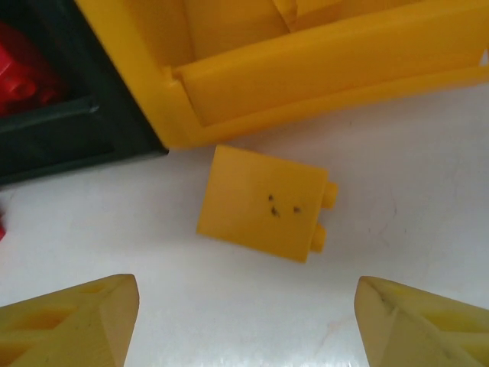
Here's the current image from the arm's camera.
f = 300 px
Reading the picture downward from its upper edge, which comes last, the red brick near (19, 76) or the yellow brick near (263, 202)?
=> the yellow brick
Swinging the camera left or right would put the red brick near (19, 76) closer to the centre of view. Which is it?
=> left
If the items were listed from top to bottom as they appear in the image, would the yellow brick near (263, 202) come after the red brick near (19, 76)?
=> yes
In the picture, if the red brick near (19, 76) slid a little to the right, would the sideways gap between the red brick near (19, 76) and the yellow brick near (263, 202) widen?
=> no
